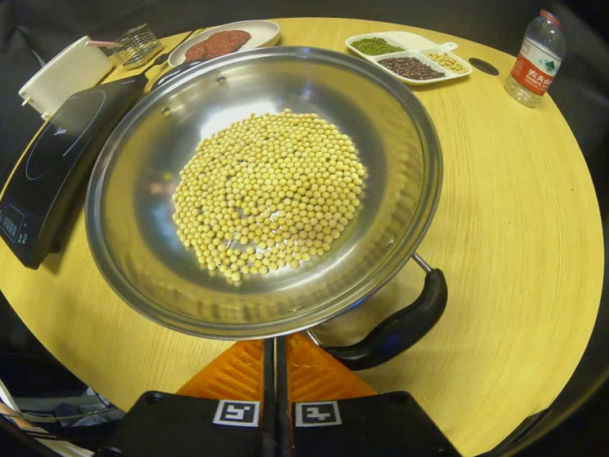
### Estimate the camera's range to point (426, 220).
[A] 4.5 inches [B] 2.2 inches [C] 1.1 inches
A

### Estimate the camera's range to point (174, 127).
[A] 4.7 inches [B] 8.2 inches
B

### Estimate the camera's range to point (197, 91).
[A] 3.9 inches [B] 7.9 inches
B

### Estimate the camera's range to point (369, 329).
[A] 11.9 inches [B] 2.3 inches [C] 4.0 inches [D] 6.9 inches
D

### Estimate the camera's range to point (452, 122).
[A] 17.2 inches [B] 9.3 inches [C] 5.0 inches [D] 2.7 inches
B

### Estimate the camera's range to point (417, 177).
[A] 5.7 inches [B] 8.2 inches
A

